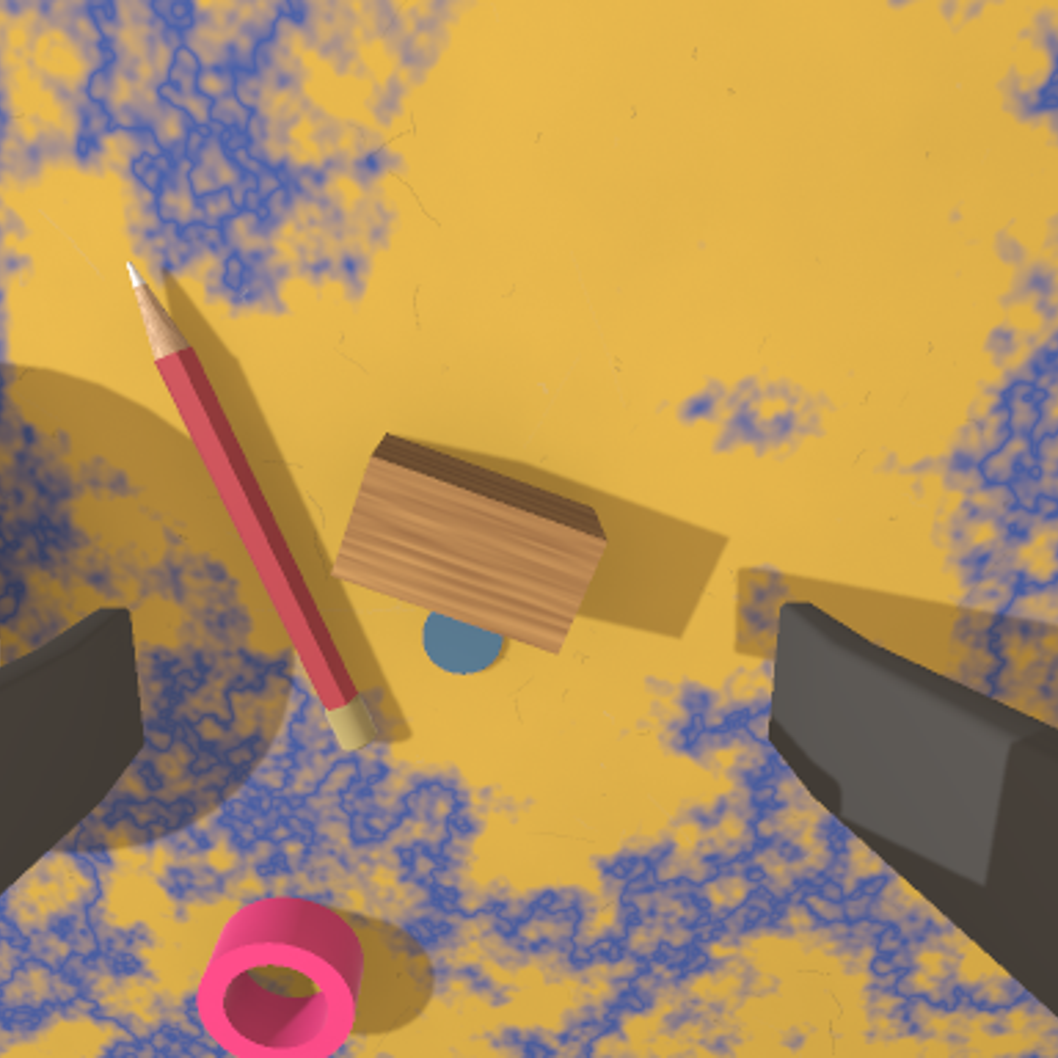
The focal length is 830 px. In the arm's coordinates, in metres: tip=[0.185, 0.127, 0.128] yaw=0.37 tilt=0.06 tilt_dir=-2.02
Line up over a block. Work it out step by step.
Block: pixel (469, 544)
Where the gripper would land: (470, 541)
Gap right in the picture ≈ 0.000 m
Gap up in the picture ≈ -0.001 m
Picture right, in the arm's axes = (cos(yaw), sin(yaw)) = (cos(0.37), sin(0.37)) = (0.932, 0.362)
Picture up, in the arm's axes = (-sin(yaw), cos(yaw)) = (-0.362, 0.932)
Move = gap right × picture right + gap up × picture up = 0.000 × (0.932, 0.362) + (-0.001) × (-0.362, 0.932) = (0.000, -0.001) m
Target = tip + move = (0.185, 0.127) + (0.000, -0.001) = (0.185, 0.126) m
Length of the move = √(0.000² + (-0.001)²) = 0.001 m
Lined up before moving (within 0.02 m)? 0.001 < 0.02, so yes
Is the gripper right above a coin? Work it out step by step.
Coin: pixel (458, 646)
Where the gripper would land: (470, 541)
Gap right in the picture ≈ -0.005 m
Gap up in the picture ≈ -0.040 m
Picture right, in the arm's axes = (cos(yaw), sin(yaw)) = (cos(0.37), sin(0.37)) = (0.932, 0.362)
Picture up, in the arm's axes = (-sin(yaw), cos(yaw)) = (-0.362, 0.932)
Move = gap right × picture right + gap up × picture up = -0.005 × (0.932, 0.362) + (-0.040) × (-0.362, 0.932) = (0.010, -0.039) m
Target = tip + move = (0.185, 0.127) + (0.010, -0.039) = (0.195, 0.088) m
Length of the move = √(0.010² + (-0.039)²) = 0.040 m
Lined up (within 0.02 m)? 0.040 ≥ 0.02, so no
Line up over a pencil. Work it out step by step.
Pencil: pixel (254, 519)
Where the gripper would land: (470, 541)
Gap right in the picture ≈ -0.057 m
Gap up in the picture ≈ 0.000 m
Picture right, in the arm's axes = (cos(yaw), sin(yaw)) = (cos(0.37), sin(0.37)) = (0.932, 0.362)
Picture up, in the arm's axes = (-sin(yaw), cos(yaw)) = (-0.362, 0.932)
Move = gap right × picture right + gap up × picture up = -0.057 × (0.932, 0.362) + 0.000 × (-0.362, 0.932) = (-0.053, -0.021) m
Target = tip + move = (0.185, 0.127) + (-0.053, -0.021) = (0.132, 0.106) m
Length of the move = √((-0.053)² + (-0.021)²) = 0.057 m
Lined up before moving (within 0.02 m)? 0.057 ≥ 0.02, so no
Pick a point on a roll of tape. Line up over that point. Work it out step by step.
Roll of tape: pixel (265, 1012)
Where the gripper would land: (470, 541)
Gap right in the picture ≈ -0.067 m
Gap up in the picture ≈ -0.166 m
Picture right, in the arm's axes = (cos(yaw), sin(yaw)) = (cos(0.37), sin(0.37)) = (0.932, 0.362)
Picture up, in the arm's axes = (-sin(yaw), cos(yaw)) = (-0.362, 0.932)
Move = gap right × picture right + gap up × picture up = -0.067 × (0.932, 0.362) + (-0.166) × (-0.362, 0.932) = (-0.002, -0.179) m
Target = tip + move = (0.185, 0.127) + (-0.002, -0.179) = (0.183, -0.052) m
Length of the move = √((-0.002)² + (-0.179)²) = 0.179 m
Lined up before moving (within 0.02 m)? 0.179 ≥ 0.02, so no
